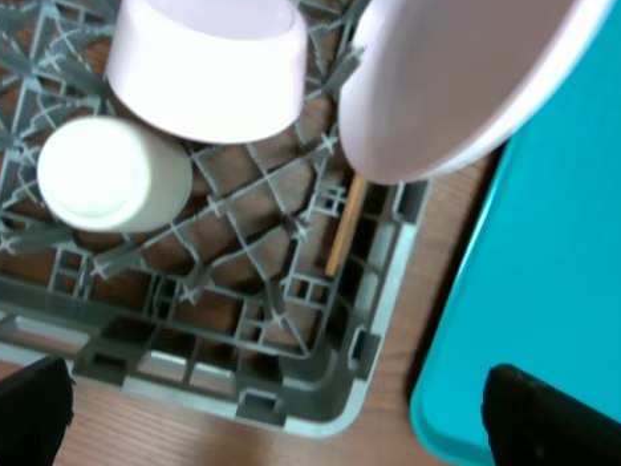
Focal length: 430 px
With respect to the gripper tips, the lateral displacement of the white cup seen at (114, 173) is 0.082 m to the left.
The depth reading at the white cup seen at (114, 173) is 0.215 m.
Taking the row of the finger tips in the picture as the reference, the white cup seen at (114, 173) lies above it.
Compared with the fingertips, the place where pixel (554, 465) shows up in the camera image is lower.
